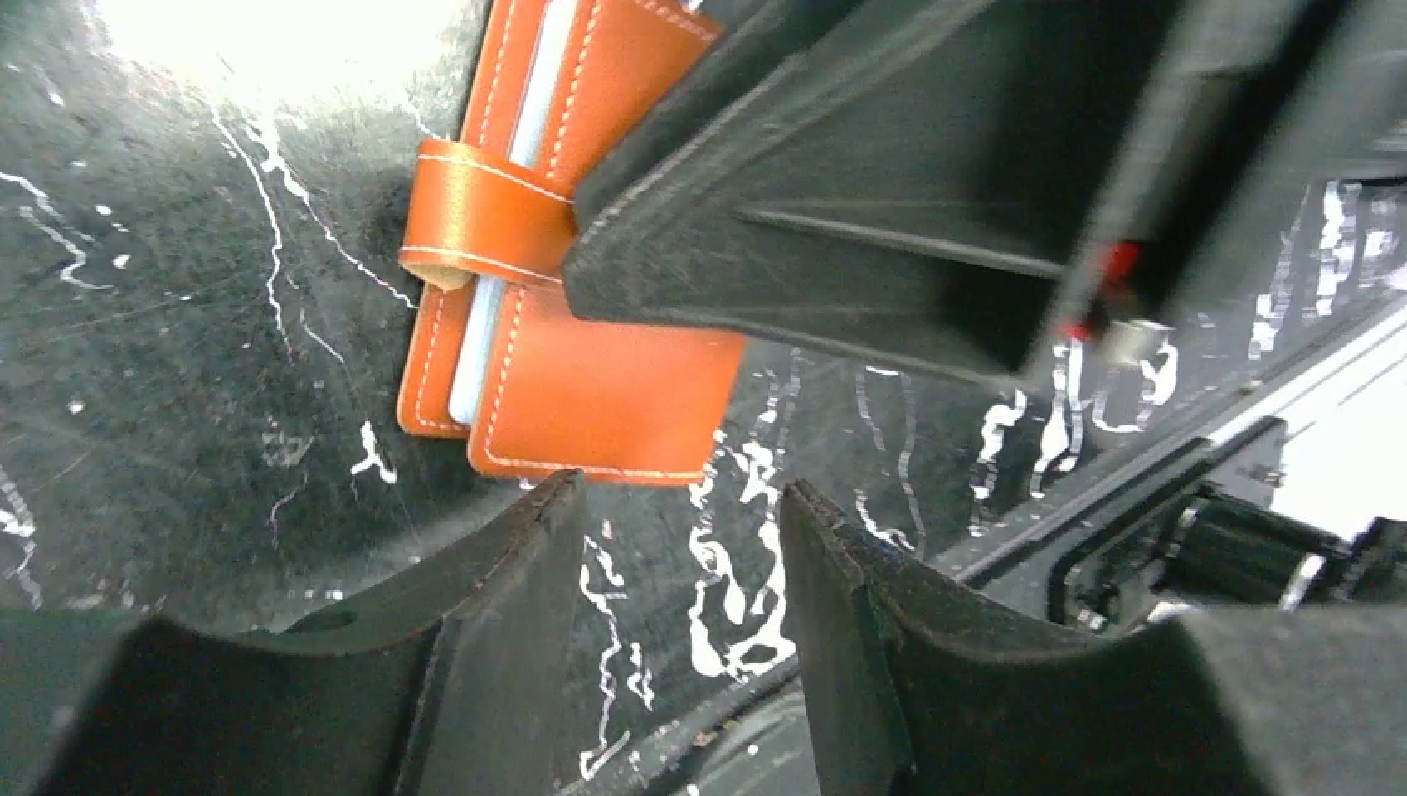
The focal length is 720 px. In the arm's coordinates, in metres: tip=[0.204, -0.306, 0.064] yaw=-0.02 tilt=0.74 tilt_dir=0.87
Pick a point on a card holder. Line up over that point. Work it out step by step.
Card holder: pixel (603, 402)
Where the gripper would land: (630, 453)
Offset right in the image ≈ -0.007 m
Offset up in the image ≈ 0.014 m
Image right, in the arm's axes = (cos(yaw), sin(yaw)) = (cos(-0.02), sin(-0.02)) = (1.000, -0.020)
Image up, in the arm's axes = (-sin(yaw), cos(yaw)) = (0.020, 1.000)
Move = offset right × image right + offset up × image up = -0.007 × (1.000, -0.020) + 0.014 × (0.020, 1.000) = (-0.007, 0.014) m
Goal = tip + move = (0.204, -0.306) + (-0.007, 0.014) = (0.197, -0.292) m
Distance to move = √((-0.007)² + 0.014²) = 0.016 m
Lined up already (within 0.02 m)? 0.016 < 0.02, so yes
